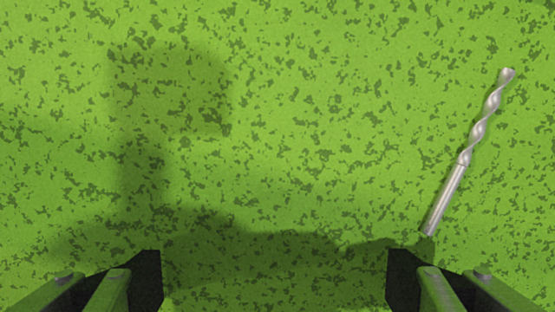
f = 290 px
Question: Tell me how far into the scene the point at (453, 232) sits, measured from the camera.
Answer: around 11.0 centimeters

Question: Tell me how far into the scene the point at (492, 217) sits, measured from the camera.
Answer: around 10.9 centimeters

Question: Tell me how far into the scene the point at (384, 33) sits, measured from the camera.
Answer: around 9.5 centimeters

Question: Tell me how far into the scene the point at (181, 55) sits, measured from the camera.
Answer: around 9.5 centimeters

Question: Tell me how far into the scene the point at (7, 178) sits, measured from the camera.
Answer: around 10.2 centimeters

